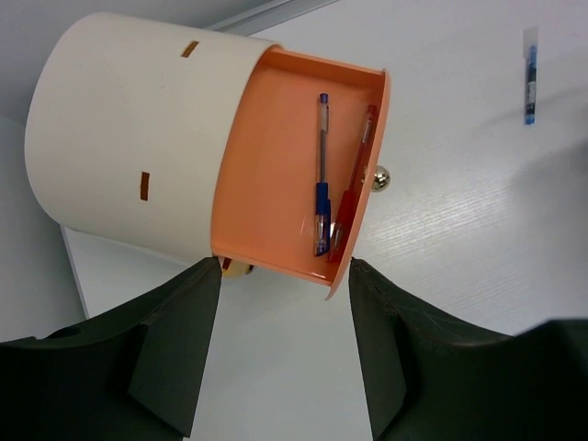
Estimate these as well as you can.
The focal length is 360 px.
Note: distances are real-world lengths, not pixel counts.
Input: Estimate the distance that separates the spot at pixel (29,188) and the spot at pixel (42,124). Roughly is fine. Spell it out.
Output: Forty-one centimetres.
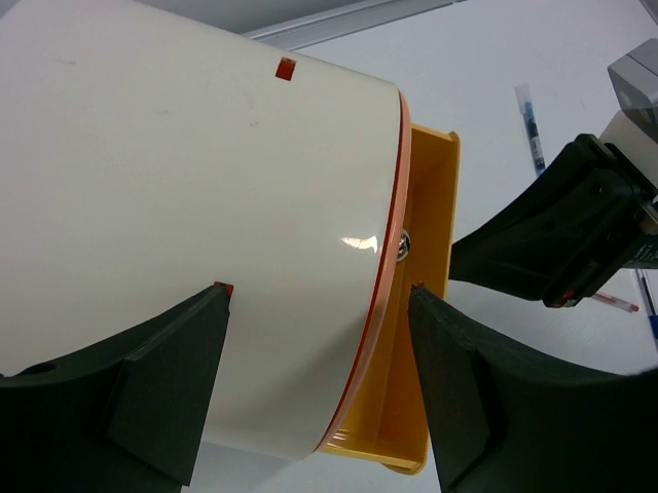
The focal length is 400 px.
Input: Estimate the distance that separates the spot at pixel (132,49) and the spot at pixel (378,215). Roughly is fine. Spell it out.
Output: Twelve centimetres.
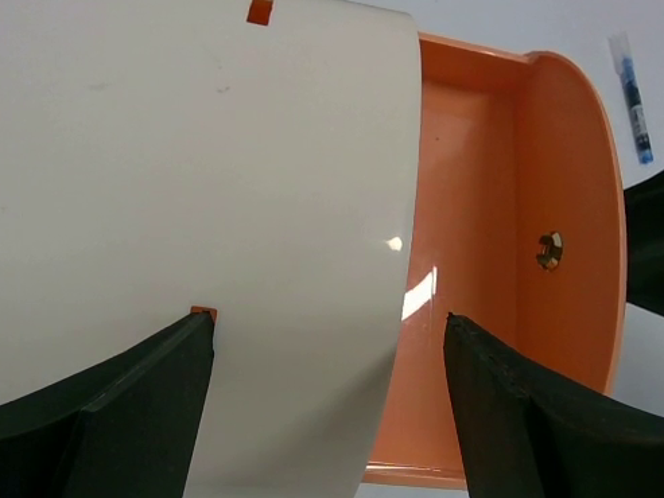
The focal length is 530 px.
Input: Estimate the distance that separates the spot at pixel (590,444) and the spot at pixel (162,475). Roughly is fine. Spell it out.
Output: Nine centimetres.
